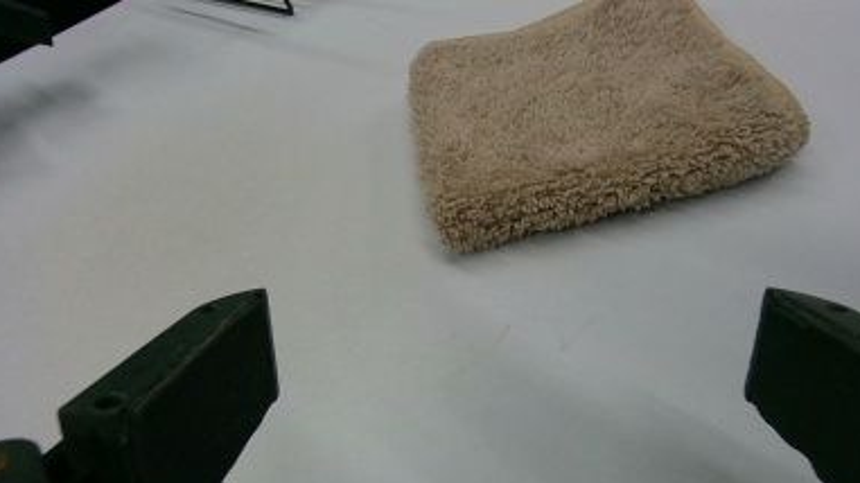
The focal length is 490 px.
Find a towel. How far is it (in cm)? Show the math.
Pixel: (601, 120)
Edge pixels: (418, 156), (761, 66)
Span in pixels = √((761 - 418)² + (156 - 66)²) = 355 px
Actual span ≈ 12.8 cm
Depth = focal length · actual span / span in pixels = 490 · 12.8 / 355 = 17.7 cm
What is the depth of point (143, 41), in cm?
42.5
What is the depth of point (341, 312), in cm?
17.3
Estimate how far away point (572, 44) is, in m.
0.217
